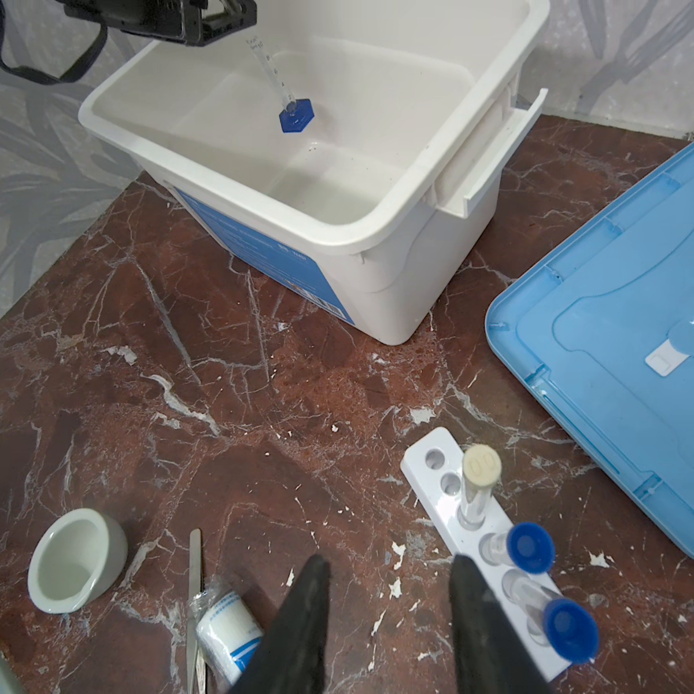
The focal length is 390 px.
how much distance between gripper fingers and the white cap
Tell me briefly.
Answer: roughly 2.9 inches
